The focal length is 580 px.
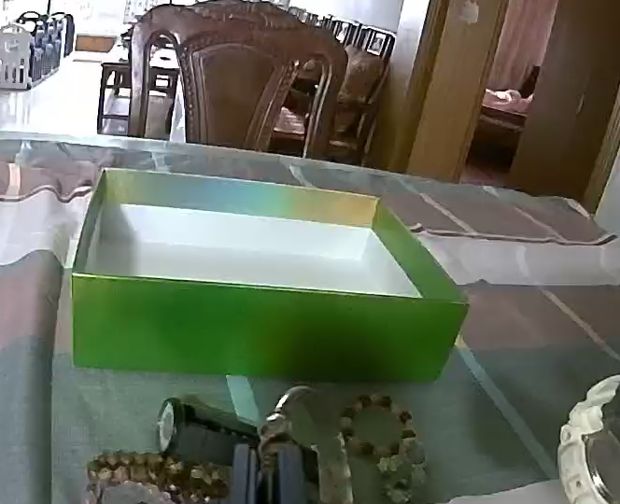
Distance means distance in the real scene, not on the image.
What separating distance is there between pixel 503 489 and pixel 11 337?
0.35m

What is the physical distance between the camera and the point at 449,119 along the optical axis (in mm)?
2438

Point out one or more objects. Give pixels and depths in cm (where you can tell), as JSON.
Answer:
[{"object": "open green box", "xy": [264, 320], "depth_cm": 36.7}, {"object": "beaded bracelet", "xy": [384, 435]}, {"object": "black watch", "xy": [198, 423], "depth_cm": 30.0}]

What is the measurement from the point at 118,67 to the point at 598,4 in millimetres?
3021

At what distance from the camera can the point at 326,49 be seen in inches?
45.61

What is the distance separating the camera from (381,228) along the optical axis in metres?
0.57

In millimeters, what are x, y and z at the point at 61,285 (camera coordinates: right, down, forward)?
(-201, 24, 436)

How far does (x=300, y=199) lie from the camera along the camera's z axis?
0.56 meters

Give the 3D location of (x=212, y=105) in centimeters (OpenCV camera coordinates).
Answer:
(-19.5, -30.3, 113.9)

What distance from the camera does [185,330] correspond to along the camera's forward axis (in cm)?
35.7

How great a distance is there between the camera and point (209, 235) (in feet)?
1.78

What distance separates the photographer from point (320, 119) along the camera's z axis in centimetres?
119.7

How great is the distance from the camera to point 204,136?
3.776 feet

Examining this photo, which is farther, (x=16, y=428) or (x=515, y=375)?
(x=515, y=375)

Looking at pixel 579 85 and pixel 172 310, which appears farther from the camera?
pixel 579 85

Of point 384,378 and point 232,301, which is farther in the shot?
point 384,378

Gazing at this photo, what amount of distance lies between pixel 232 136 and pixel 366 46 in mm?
2127

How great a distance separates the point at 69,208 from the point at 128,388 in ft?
0.93
